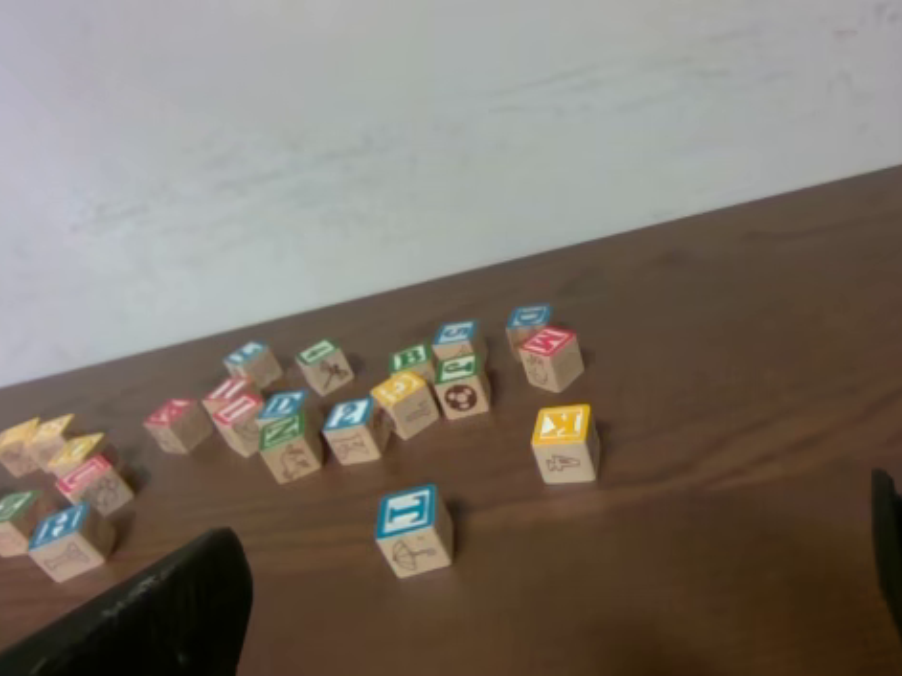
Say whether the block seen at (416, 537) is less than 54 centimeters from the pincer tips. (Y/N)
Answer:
Y
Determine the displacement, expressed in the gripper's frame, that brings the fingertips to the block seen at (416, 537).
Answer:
left: 6.3 centimeters, down: 14.0 centimeters, forward: 16.3 centimeters
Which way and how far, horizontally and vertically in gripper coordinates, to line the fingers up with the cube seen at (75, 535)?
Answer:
left: 28.2 centimeters, down: 18.7 centimeters
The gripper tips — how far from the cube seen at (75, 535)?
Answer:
40.0 centimeters
